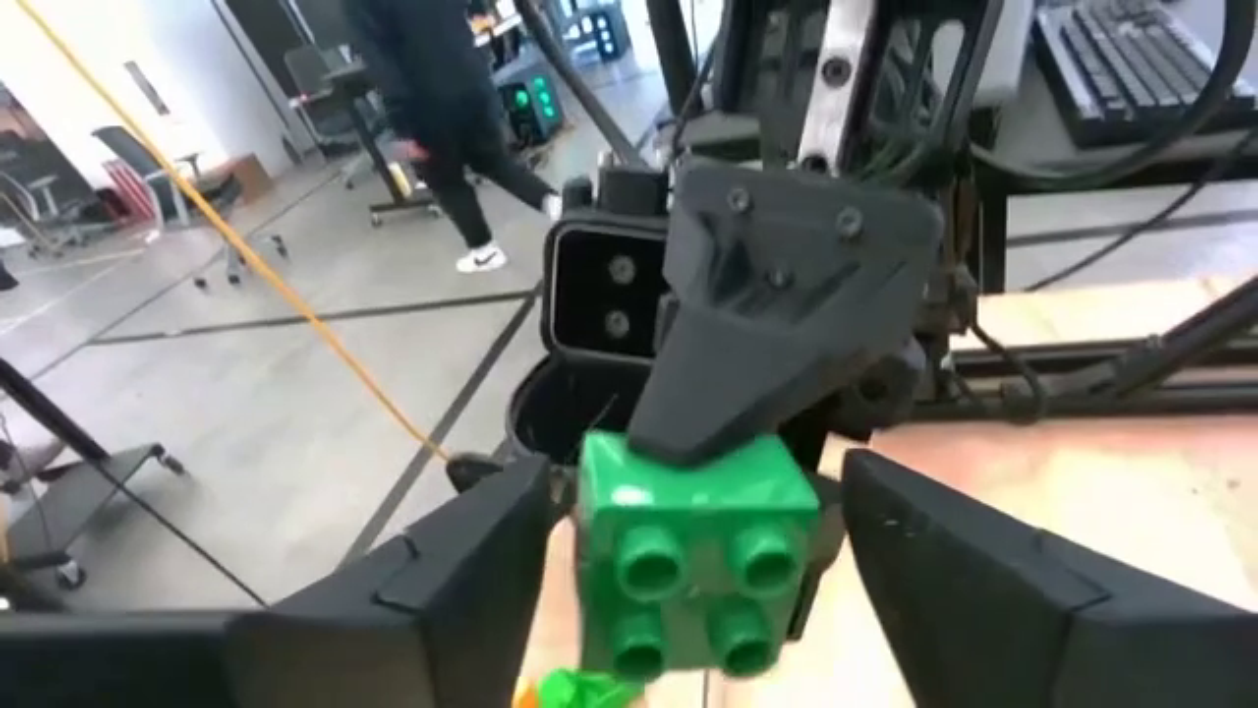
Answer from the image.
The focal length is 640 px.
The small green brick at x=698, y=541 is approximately 3.3 cm in width.
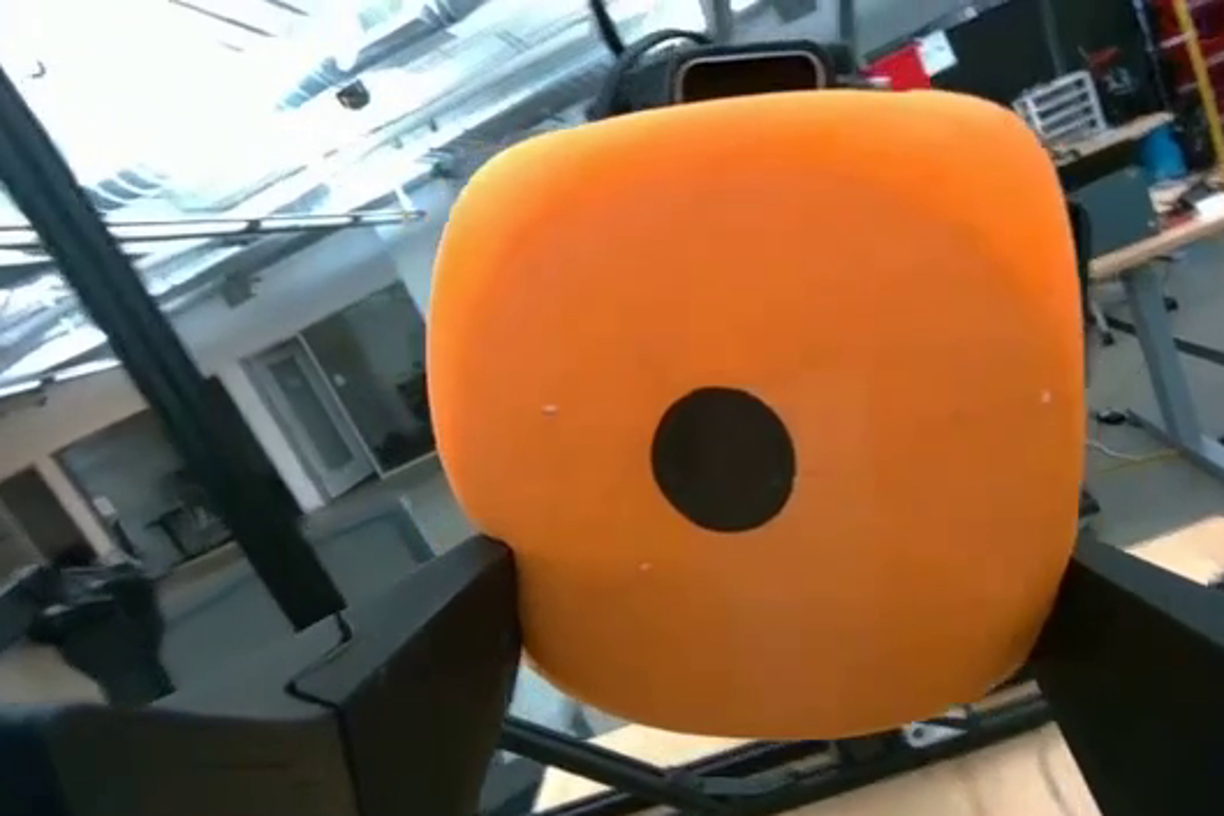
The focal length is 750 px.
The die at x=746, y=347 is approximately 7.5 cm in width.
